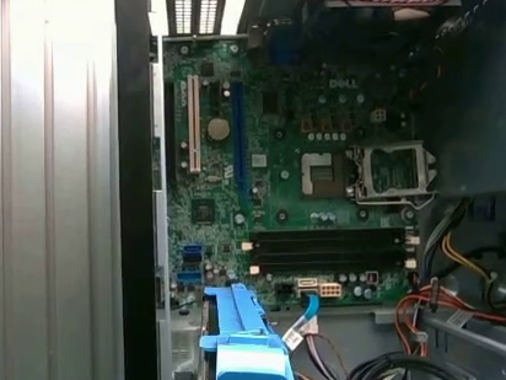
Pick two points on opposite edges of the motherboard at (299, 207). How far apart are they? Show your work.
Actual size ≈ 21.6 cm
Edges: (298, 65), (301, 302)
Size in the image = √((301 - 298)² + (302 - 65)²) = 237 px
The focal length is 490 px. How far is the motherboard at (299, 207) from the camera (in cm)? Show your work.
Depth = focal length · actual size / size in the image = 490 · 21.6 / 237 = 44.7 cm
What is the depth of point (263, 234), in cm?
43.6
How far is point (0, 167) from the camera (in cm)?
44.9
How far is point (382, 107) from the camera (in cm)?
44.8
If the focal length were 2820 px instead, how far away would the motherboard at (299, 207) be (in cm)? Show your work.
Depth = focal length · actual size / size in the image = 2820 · 21.6 / 237 = 257.0 cm
